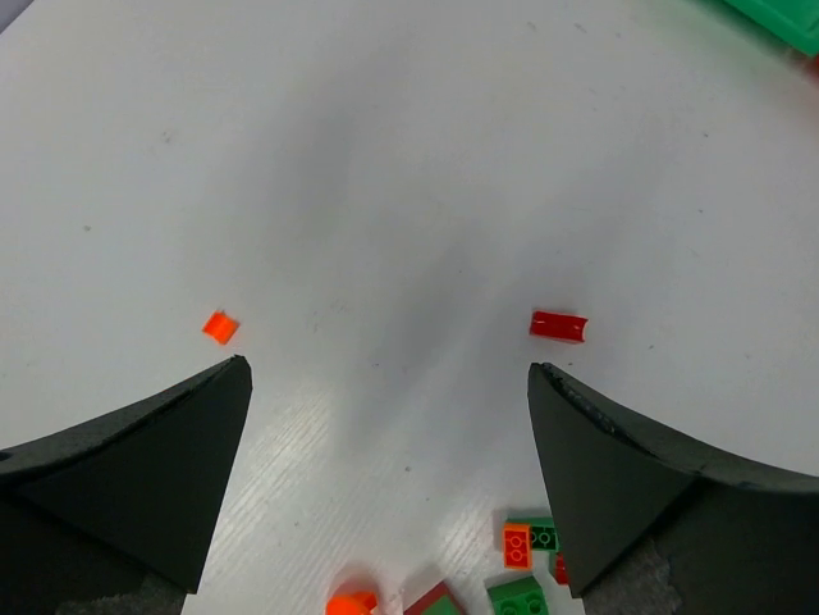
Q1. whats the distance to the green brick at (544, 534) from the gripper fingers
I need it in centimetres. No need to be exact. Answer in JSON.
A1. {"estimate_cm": 22}

